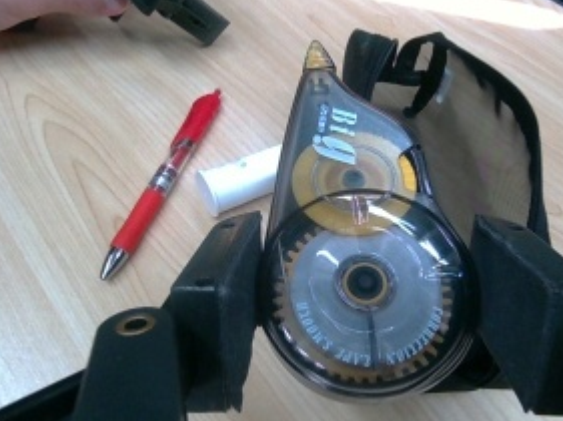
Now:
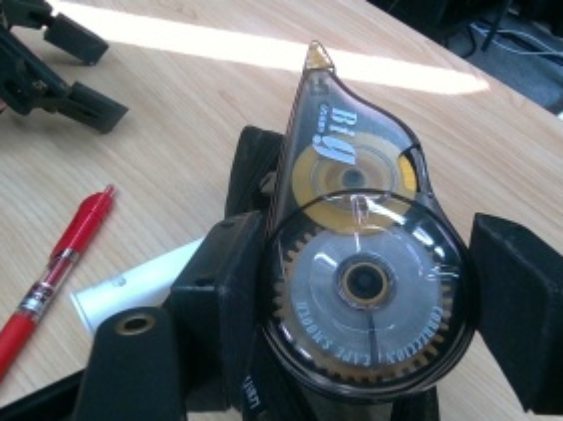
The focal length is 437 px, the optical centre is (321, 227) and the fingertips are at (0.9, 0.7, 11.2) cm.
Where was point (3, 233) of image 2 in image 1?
[125, 126]
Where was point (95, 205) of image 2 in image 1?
[205, 104]
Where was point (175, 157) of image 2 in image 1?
[272, 70]
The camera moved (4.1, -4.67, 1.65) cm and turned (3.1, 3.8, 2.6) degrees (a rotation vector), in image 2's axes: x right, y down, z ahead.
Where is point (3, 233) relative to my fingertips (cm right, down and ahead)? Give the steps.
Same point in image 1: (125, 126)
Lens distortion: small
Corrected for the turn = (125, 126) rotated by (-3.1, -3.8, -2.6) degrees = (87, 158)
Disparity in x = 87 − 3 = 84 px
Pixels from centre = 87 − 321 = -234 px
Depth = (focal length × move right − pixels from centre × move ahead) / disparity = (437 × 4.1 − (-234) × 1.65) / 84 = (1791.7 − (-386.1)) / 84 = 2177.8 / 84 = 25.9 cm
Right of the camera ≈ -19.1 cm
Down from the camera ≈ 0.3 cm
From the fingertips = (right, down, depth) − fingertips = (-19.1, 0.3, 25.9) − (0.9, 0.7, 11.2) = (-20.0, -0.4, 14.7) cm
If I closed now, would that point be between the fingertips? no
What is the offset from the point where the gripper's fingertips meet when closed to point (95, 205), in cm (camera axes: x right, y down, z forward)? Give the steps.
Same point in image 1: (205, 104)
Lens distortion: small
Corrected for the turn = (205, 104) rotated by (-3.1, -3.8, -2.6) degrees = (170, 133)
Disparity in x = 170 − 95 = 75 px
Pixels from centre = 170 − 321 = -151 px
Depth = (focal length × move right − pixels from centre × move ahead) / disparity = (437 × 4.1 − (-151) × 1.65) / 75 = (1791.7 − (-249.15)) / 75 = 2040.85 / 75 = 27.2 cm
Right of the camera = (x − centre x) × depth / focal length = (95 − 321) × 27.2 / 437 = -14.1 cm
Down from the camera = (y − centre y) × depth / focal length = (205 − 227) × 27.2 / 437 = -1.4 cm
From the fingertips = (right, down, depth) − fingertips = (-14.1, -1.4, 27.2) − (0.9, 0.7, 11.2) = (-15.0, -2.1, 16.0) cm
If I closed now, would that point be between the fingertips? no
